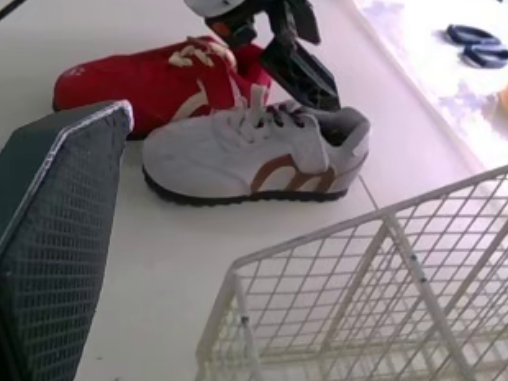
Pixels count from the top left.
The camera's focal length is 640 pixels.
Teleop here, how wide is the small white shoe seen at <284, 151> so I can set the jaws?
Answer: Approximately 64 millimeters
How much does the small white shoe seen at <284, 151> measure along its longest side?
Answer: Approximately 144 millimeters
How far is the red shoe seen at <192, 77> away from the small white shoe seen at <284, 151>?
Answer: Approximately 82 millimeters
How far does the camera sit from the small white shoe seen at <284, 151>?
Answer: Approximately 399 millimeters
